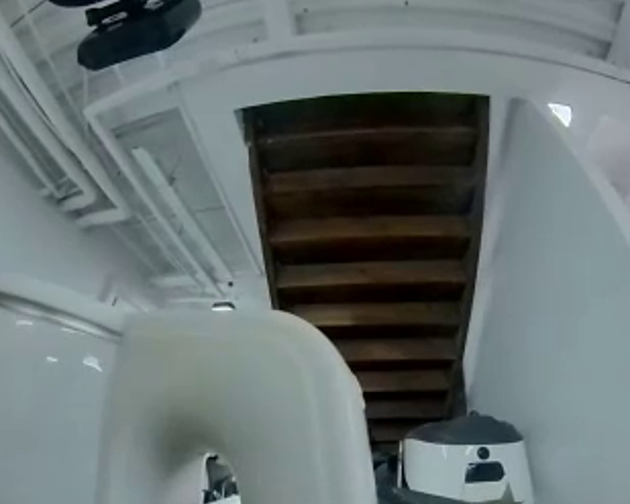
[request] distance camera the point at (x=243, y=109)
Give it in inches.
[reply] Approximately 66.1 inches.
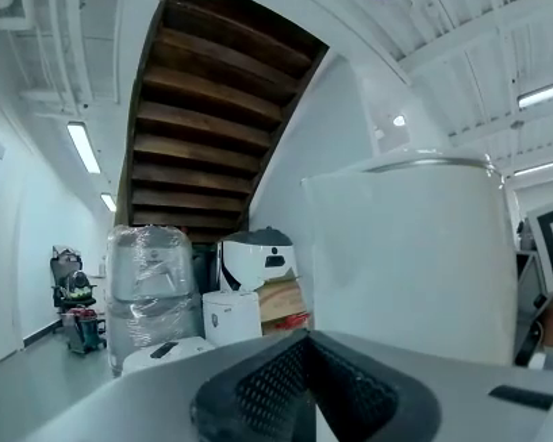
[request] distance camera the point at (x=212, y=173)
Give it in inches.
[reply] Approximately 83.3 inches.
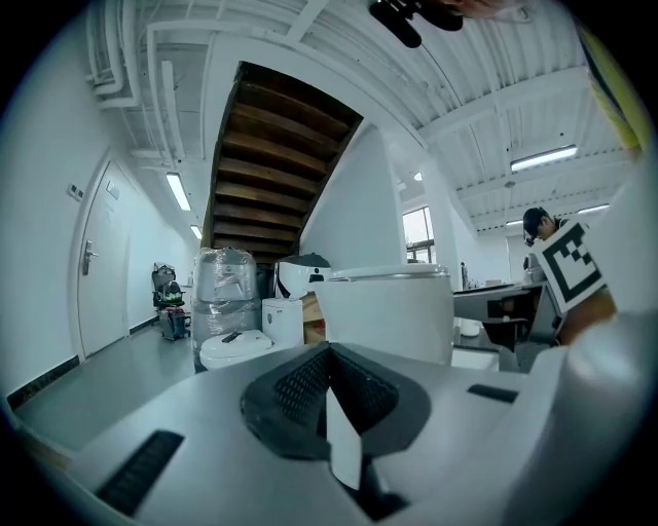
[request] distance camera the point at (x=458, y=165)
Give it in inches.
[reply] Approximately 74.0 inches.
